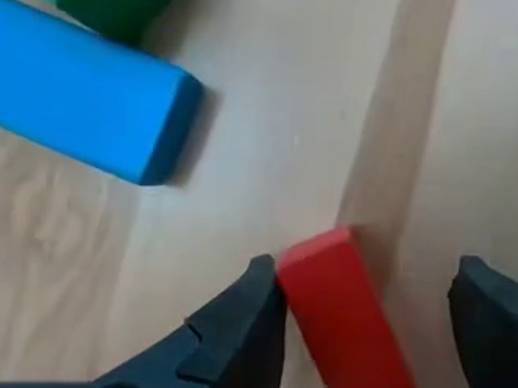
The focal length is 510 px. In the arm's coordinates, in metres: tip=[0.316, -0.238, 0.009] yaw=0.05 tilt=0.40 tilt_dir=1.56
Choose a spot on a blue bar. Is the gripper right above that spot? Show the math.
Blue bar: pixel (5, 53)
Where the gripper would land: (366, 284)
Gap right in the image: about -0.071 m
Gap up in the image: about 0.046 m
Image right, in the arm's axes = (cos(yaw), sin(yaw)) = (cos(0.05), sin(0.05)) = (0.999, 0.050)
Image up, in the arm's axes = (-sin(yaw), cos(yaw)) = (-0.050, 0.999)
Move = gap right * image right + gap up * image up = -0.071 * (0.999, 0.050) + 0.046 * (-0.050, 0.999) = (-0.073, 0.042) m
New position = tip + move = (0.316, -0.238) + (-0.073, 0.042) = (0.243, -0.196) m
Distance to move = sqrt((-0.073)^2 + 0.042^2) = 0.084 m
Lined up (within 0.02 m)? 0.084 >= 0.02, so no
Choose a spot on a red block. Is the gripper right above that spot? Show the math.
Red block: pixel (354, 348)
Where the gripper would land: (366, 284)
Gap right in the image: about -0.004 m
Gap up in the image: about -0.010 m
Image right, in the arm's axes = (cos(yaw), sin(yaw)) = (cos(0.05), sin(0.05)) = (0.999, 0.050)
Image up, in the arm's axes = (-sin(yaw), cos(yaw)) = (-0.050, 0.999)
Move = gap right * image right + gap up * image up = -0.004 * (0.999, 0.050) + (-0.010) * (-0.050, 0.999) = (-0.003, -0.010) m
New position = tip + move = (0.316, -0.238) + (-0.003, -0.010) = (0.313, -0.248) m
Distance to move = sqrt((-0.003)^2 + (-0.010)^2) = 0.010 m
Lined up (within 0.02 m)? 0.010 < 0.02, so yes
